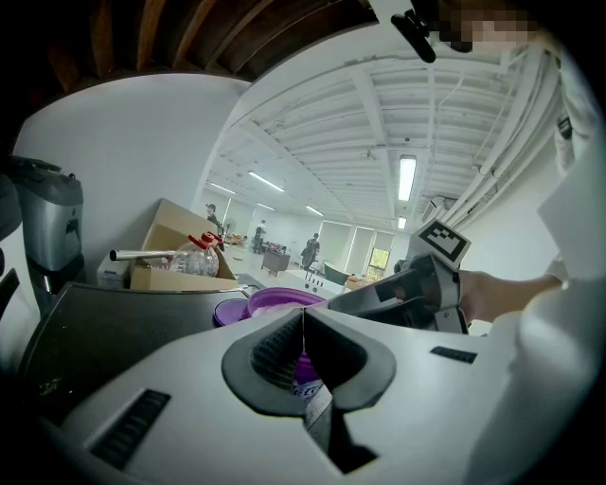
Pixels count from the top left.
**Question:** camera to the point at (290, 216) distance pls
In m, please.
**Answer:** Looks like 4.684 meters.

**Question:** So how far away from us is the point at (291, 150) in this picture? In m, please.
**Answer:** Somewhere near 2.382 meters.

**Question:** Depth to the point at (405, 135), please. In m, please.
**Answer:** Roughly 1.242 meters.

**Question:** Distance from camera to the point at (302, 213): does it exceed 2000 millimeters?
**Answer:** Yes

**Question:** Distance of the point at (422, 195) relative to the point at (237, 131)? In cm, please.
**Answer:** They're about 363.5 centimeters apart.

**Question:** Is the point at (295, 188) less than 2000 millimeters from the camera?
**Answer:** No

